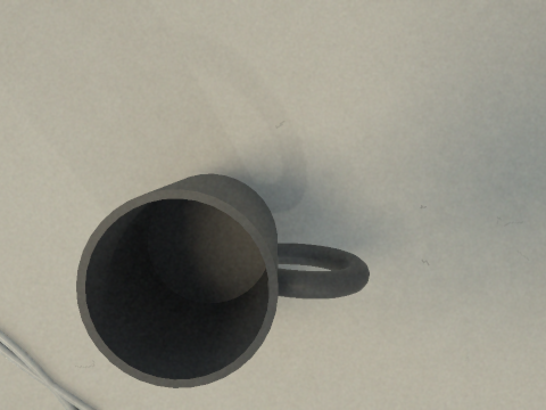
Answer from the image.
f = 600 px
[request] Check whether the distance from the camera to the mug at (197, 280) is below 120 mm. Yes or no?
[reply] No.
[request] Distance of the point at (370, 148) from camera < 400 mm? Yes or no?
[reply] Yes.
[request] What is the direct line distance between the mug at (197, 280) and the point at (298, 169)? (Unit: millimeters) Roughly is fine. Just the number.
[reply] 74
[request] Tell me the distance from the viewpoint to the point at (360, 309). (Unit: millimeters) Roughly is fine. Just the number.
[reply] 301
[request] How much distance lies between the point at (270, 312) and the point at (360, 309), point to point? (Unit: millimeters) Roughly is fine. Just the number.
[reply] 113
